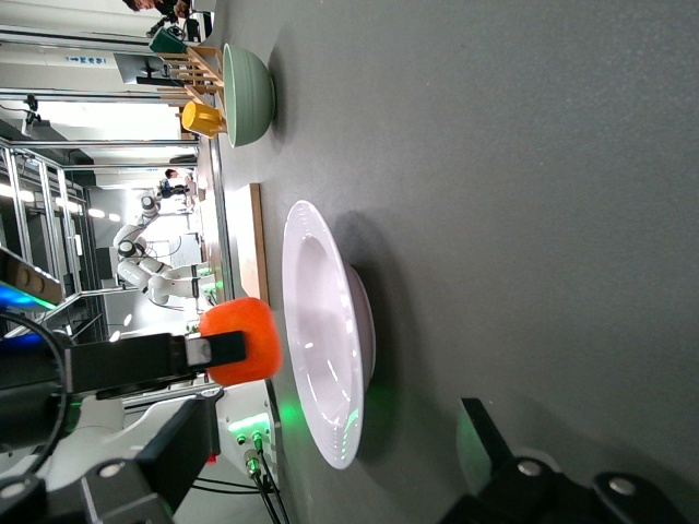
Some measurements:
the spot at pixel [487, 372] camera distance (meters) = 0.198
the spot at pixel [389, 378] distance from lens (meters) = 0.300
the spot at pixel [263, 396] or the spot at pixel [347, 20] farther away = spot at pixel [263, 396]
